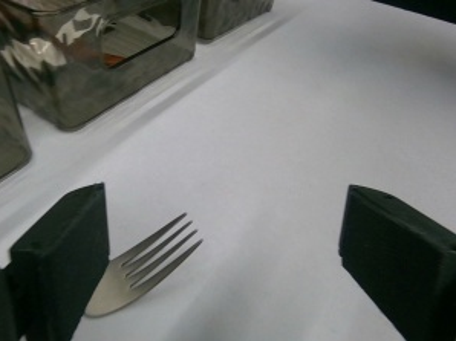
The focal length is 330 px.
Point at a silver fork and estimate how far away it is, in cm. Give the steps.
Pixel: (127, 283)
Opposite edges: (127, 251), (151, 288)
Span in the image = sqrt((151 - 127)^2 + (288 - 251)^2) = 44 px
Actual span ≈ 2.2 cm
Distance from the camera = focal length * actual span / span in the image = 330 * 2.2 / 44 = 16.5 cm
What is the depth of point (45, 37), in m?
0.170
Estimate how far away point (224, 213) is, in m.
0.188
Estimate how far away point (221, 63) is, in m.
0.302
